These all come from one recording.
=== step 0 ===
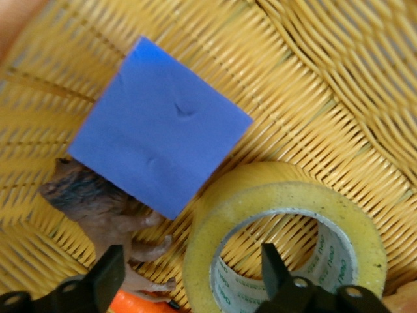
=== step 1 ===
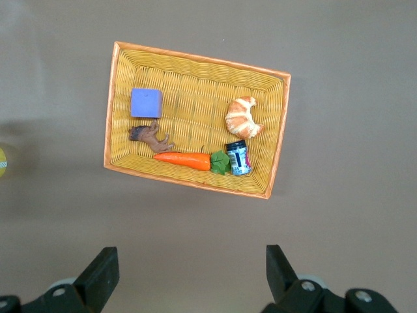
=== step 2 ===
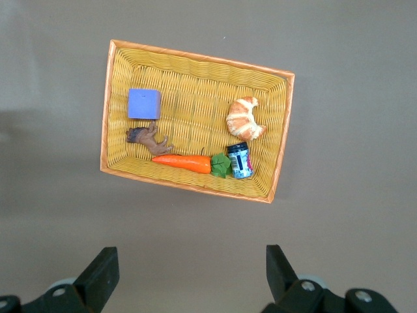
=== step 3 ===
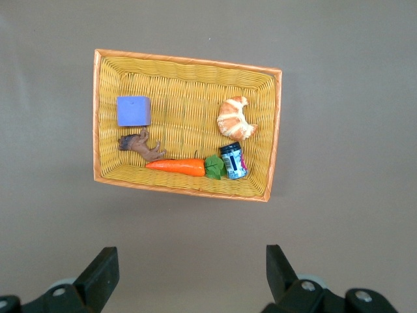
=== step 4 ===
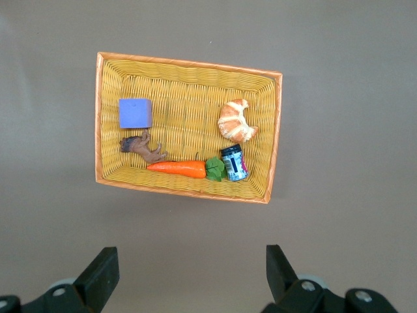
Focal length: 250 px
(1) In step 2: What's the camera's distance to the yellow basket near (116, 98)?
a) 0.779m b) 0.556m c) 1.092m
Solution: b)
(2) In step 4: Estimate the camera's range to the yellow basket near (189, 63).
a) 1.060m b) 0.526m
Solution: b)
